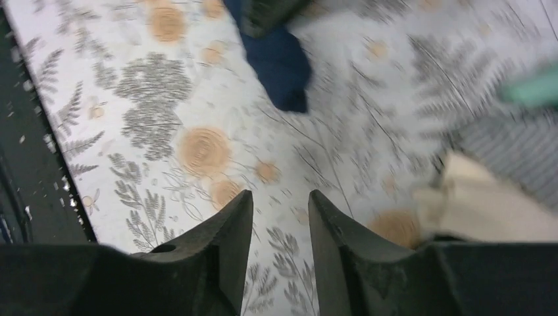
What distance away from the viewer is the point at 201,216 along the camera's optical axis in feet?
0.769

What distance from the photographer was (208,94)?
22.9cm

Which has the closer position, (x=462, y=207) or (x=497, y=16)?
(x=462, y=207)

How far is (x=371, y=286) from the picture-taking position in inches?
1.95

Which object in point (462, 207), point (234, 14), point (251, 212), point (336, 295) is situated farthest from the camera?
point (234, 14)

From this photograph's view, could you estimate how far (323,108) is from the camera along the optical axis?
0.232 metres

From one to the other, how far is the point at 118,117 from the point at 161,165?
0.171 ft

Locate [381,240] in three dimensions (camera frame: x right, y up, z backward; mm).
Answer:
(29, -23, -83)

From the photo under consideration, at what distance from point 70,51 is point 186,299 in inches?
10.01

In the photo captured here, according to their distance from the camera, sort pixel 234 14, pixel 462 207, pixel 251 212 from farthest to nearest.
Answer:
1. pixel 234 14
2. pixel 462 207
3. pixel 251 212

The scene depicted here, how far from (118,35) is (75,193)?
0.437ft

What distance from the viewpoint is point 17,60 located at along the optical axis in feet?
0.736

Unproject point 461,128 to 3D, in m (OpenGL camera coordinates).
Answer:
(0.150, 0.027, -0.235)

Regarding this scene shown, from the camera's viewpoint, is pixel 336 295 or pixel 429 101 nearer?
pixel 336 295

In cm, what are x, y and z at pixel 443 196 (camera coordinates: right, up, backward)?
(12.0, -2.6, -20.8)

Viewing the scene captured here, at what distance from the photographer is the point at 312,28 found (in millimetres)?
228

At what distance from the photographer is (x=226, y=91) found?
0.230 m

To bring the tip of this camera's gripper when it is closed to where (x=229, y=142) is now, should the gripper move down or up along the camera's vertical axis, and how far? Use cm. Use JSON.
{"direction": "up", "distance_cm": 3.4}

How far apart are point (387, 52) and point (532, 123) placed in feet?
0.374

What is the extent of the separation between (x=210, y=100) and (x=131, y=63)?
0.070m

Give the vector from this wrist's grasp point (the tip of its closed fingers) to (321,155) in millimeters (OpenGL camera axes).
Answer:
(33, 23, -84)

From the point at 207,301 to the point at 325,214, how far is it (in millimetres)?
55

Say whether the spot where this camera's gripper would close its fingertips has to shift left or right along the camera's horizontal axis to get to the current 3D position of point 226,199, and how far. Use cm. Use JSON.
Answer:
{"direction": "left", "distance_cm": 4.5}

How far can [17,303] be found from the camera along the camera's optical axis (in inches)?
1.19

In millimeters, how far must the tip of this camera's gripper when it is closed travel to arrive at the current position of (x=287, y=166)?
86

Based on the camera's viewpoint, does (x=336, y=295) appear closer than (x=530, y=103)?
Yes

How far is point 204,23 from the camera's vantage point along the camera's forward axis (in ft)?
0.743
